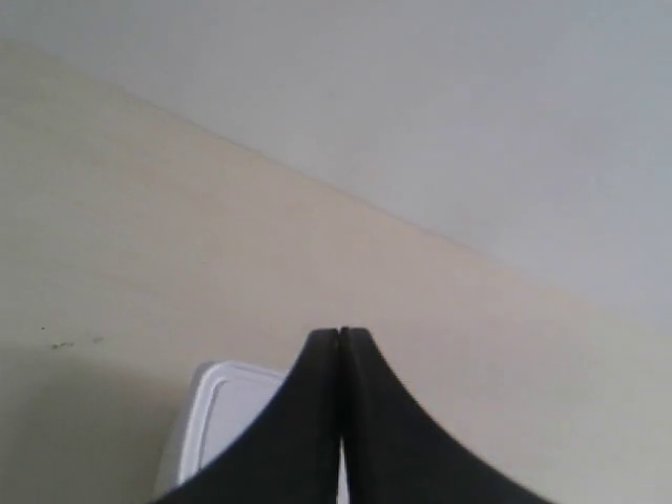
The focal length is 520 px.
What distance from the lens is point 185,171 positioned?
58.8 centimetres

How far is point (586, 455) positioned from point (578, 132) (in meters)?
0.388

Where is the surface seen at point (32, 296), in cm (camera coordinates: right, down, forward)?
(-22.3, 5.0, 38.7)

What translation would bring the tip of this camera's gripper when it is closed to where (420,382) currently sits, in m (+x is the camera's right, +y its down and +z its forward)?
(0.089, 0.130, 0.425)

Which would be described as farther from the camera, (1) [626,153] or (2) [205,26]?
(1) [626,153]

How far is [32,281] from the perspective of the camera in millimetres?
395

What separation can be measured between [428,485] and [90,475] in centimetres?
33.2

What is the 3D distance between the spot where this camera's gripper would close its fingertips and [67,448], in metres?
0.289

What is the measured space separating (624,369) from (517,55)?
0.533 meters

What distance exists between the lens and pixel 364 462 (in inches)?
2.73

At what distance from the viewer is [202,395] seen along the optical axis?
1.084 feet

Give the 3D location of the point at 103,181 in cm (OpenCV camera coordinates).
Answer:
(-22.6, -4.7, 51.0)

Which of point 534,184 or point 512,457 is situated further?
point 534,184

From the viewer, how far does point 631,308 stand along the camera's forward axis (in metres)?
0.883

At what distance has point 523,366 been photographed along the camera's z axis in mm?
670

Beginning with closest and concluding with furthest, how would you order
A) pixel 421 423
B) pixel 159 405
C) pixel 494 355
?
pixel 421 423
pixel 159 405
pixel 494 355

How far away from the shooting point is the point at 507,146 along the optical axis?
2.211ft

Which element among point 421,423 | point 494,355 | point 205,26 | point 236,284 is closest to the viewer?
point 421,423

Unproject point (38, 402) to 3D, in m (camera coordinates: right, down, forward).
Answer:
(-0.191, 0.113, 0.338)

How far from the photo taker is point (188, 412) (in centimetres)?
32.0

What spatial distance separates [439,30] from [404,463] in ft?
1.896

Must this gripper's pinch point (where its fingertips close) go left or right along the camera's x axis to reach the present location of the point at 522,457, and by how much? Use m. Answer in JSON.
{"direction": "right", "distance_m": 0.195}

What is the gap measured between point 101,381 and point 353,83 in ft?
1.382

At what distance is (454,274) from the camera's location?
2.457 feet

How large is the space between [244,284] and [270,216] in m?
0.125

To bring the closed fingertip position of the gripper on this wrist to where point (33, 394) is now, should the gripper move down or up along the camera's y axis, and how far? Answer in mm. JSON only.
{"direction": "down", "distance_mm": 76}

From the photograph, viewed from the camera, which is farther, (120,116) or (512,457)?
(120,116)
